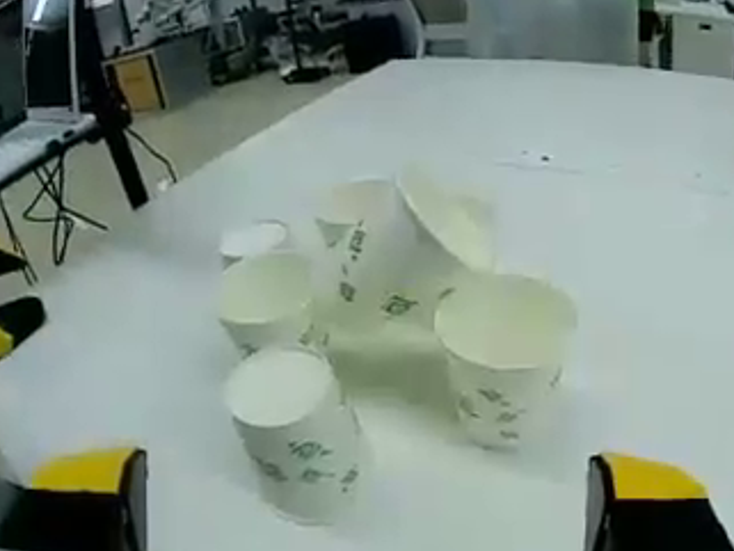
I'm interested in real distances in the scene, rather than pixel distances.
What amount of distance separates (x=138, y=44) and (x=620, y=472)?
573.2cm

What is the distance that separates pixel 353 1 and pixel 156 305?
4.457 meters

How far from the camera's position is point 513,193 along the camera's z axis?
1.680 ft

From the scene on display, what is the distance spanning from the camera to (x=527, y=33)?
3.400 ft

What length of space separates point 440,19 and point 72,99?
2.037m

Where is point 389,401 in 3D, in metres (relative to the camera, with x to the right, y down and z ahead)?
(0.015, 0.084, 0.312)

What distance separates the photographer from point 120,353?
15.11 inches

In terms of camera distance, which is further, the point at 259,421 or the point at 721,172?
the point at 721,172

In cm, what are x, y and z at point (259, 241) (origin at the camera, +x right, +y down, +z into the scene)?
(-7.6, -2.4, 33.6)

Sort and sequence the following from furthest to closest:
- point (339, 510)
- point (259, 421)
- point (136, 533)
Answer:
point (339, 510), point (259, 421), point (136, 533)

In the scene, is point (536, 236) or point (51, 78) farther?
point (51, 78)

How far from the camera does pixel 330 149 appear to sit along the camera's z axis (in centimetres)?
69.8

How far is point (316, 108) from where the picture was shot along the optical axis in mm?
897

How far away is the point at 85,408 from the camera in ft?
1.085

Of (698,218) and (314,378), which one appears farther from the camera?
(698,218)

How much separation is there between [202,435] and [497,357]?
20.6 cm

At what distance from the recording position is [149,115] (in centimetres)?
425.1

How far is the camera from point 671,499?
7.7 cm

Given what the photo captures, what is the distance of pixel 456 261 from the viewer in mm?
234

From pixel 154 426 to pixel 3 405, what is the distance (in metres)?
0.178

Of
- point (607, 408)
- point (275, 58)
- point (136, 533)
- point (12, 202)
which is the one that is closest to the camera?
point (136, 533)

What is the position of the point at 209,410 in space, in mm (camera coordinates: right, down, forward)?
(-112, 98, 322)

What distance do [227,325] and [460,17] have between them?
7.316 feet
